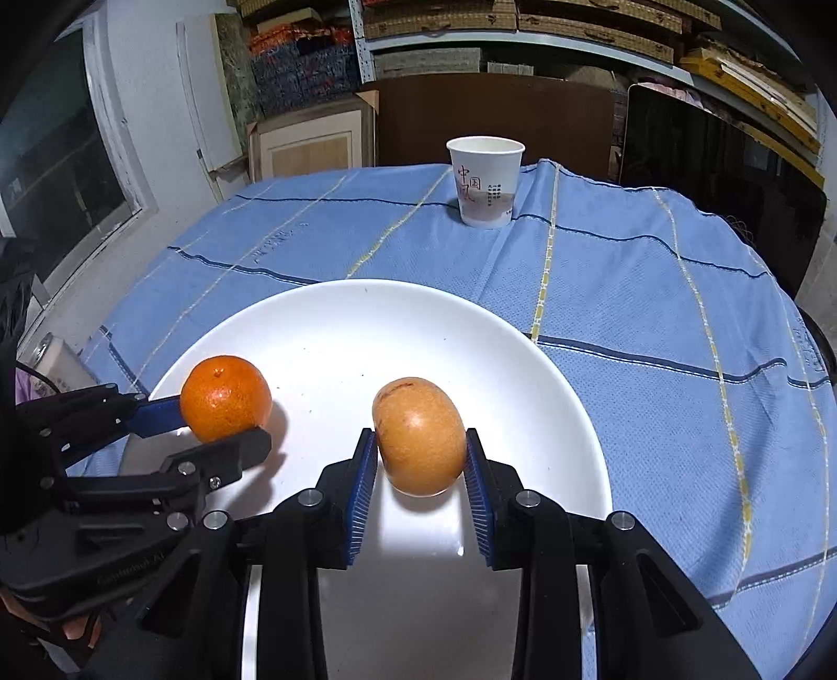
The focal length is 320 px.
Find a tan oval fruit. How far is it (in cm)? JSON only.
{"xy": [419, 430], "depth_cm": 10.1}
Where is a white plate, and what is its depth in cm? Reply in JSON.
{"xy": [419, 605], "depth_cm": 10.7}
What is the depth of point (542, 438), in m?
0.14
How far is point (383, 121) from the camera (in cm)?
94.8
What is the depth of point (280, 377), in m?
0.19
